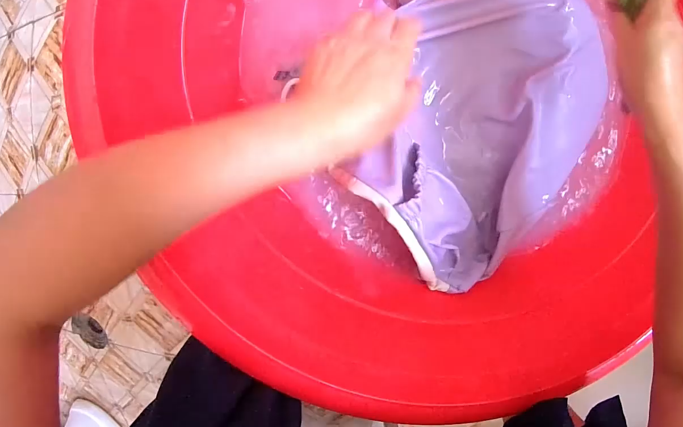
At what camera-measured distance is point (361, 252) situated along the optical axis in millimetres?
403

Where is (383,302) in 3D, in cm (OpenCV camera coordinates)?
(4.3, 9.3, 35.4)

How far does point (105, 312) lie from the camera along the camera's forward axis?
524 millimetres

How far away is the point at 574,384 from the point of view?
10.71 inches

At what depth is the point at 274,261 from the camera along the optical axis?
31.5 centimetres

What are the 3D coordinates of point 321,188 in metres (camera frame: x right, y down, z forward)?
(-0.022, -0.027, 0.381)

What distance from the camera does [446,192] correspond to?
360 millimetres

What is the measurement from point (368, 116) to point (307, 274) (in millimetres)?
176

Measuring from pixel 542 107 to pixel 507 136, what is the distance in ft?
0.179

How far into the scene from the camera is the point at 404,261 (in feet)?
1.349

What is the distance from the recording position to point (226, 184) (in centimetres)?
19.7

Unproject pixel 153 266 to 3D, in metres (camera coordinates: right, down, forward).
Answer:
(-0.135, 0.038, 0.222)

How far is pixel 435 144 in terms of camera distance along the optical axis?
365 mm

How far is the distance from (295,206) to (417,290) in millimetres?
166

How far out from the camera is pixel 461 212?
1.213 ft
